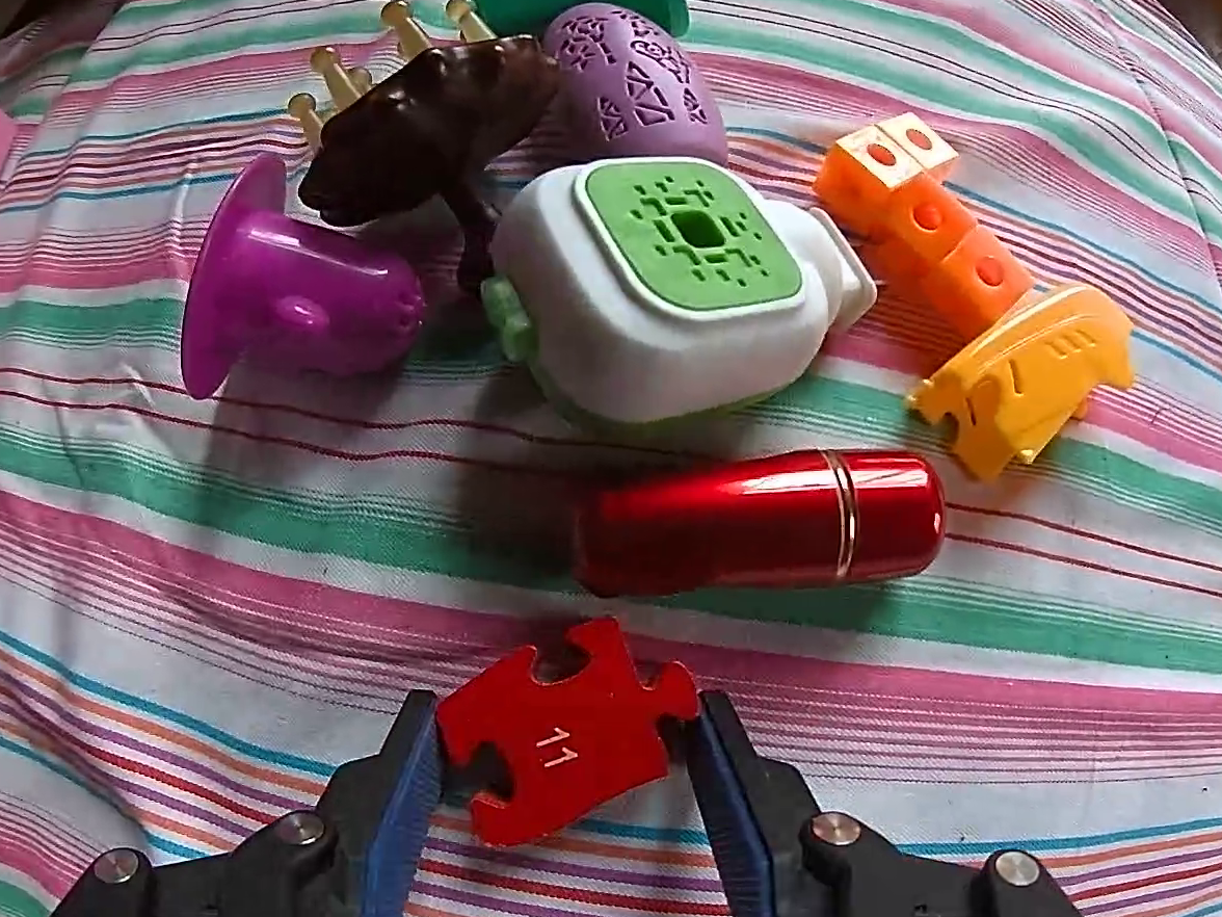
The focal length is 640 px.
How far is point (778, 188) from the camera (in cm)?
15.3
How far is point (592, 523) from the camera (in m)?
0.12
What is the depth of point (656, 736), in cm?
10.8
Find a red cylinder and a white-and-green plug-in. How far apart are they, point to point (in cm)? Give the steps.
Red cylinder: pixel (762, 520), depth ~ 11.1 cm
White-and-green plug-in: pixel (668, 289), depth ~ 9.7 cm
Difference in the image plane ~ 4.2 cm
Depth difference = 11.1 - 9.7 = 1.4 cm
Total distance = sqrt(difference in the image plane**2 + depth difference**2) = sqrt(4.2**2 + 1.4**2) = 4.4 cm
